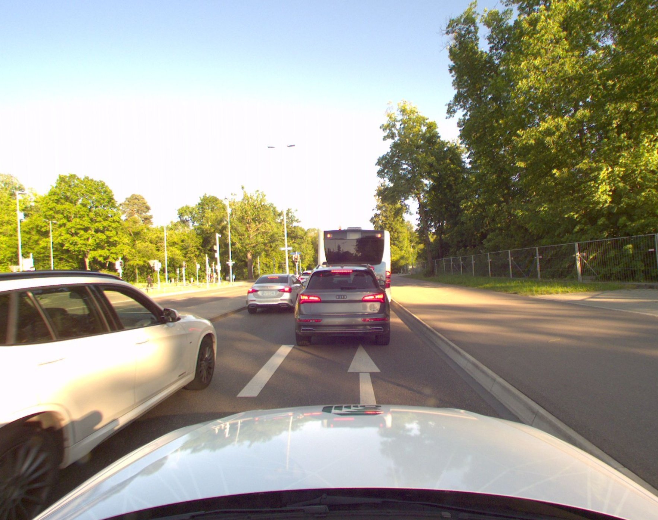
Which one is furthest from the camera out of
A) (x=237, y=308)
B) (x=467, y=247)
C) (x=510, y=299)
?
(x=467, y=247)

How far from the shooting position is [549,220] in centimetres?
1912

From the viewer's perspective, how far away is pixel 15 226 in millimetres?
67254

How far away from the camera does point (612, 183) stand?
1574 cm

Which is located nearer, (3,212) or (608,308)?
(608,308)

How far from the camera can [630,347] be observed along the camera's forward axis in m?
5.15

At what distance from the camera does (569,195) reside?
20.3 metres

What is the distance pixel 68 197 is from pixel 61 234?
7.82 m

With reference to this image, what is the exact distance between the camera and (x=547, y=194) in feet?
67.8

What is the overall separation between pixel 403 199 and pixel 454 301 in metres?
29.1

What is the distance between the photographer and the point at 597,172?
1677 cm

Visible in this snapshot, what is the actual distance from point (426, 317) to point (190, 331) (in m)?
6.78

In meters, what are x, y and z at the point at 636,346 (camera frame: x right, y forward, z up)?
(4.63, 5.19, -1.29)

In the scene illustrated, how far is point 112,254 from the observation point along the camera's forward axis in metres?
71.9

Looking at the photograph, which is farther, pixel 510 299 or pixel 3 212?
pixel 3 212

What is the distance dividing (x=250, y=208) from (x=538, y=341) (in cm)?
6384

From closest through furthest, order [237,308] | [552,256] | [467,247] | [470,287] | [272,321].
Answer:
[272,321]
[237,308]
[470,287]
[552,256]
[467,247]

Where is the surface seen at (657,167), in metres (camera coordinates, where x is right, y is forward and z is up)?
(13.99, 14.79, 3.87)

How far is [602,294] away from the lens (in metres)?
11.9

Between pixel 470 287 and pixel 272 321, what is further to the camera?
pixel 470 287

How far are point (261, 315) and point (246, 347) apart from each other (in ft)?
17.3

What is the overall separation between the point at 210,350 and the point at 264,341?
2799 millimetres

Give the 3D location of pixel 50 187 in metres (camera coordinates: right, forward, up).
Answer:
(-50.15, 68.54, 12.90)
